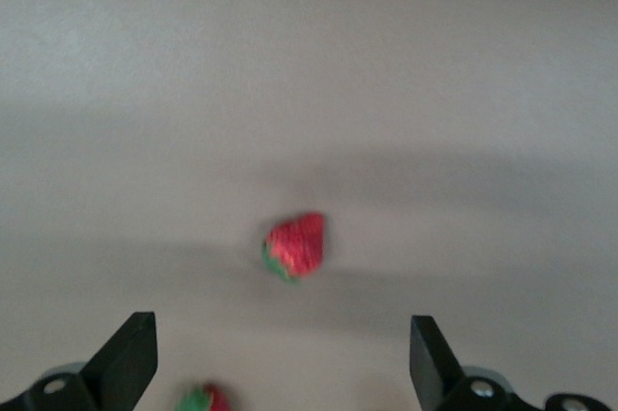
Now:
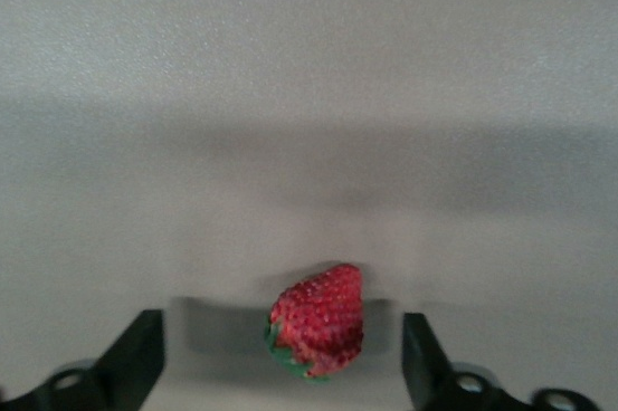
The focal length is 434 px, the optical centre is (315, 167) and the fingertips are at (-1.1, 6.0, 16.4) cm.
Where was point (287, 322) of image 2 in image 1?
[278, 243]
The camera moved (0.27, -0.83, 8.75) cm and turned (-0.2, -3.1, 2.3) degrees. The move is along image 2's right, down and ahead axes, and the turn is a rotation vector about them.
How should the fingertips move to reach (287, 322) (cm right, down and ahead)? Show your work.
Same point in image 1: (278, 243)
Lens distortion: small
With the camera's turn undone = (278, 243) rotated by (0.2, 3.1, -2.3) degrees = (305, 242)
Disparity in y = 242 - 322 = -80 px
Pixels from centre = 242 - 167 = 75 px
Depth = (focal length × move down - pixels from centre × move ahead) / disparity = (434 × (-0.83) - 75 × 8.75) / (-80) = (-360.22 - 656.25) / (-80) = -1016.47 / (-80) = 12.7 cm
Right of the camera = (x - centre x) × depth / focal length = (287 - 315) × 12.7 / 434 = -0.8 cm
Down from the camera = (y - centre y) × depth / focal length = (322 - 167) × 12.7 / 434 = 4.5 cm
Offset = (right, down, depth) - fingertips = (-0.8, 4.5, 12.7) - (-1.1, 6.0, 16.4) = (0.3, -1.5, -3.7) cm
Would closing now pinch that exact spot? maybe
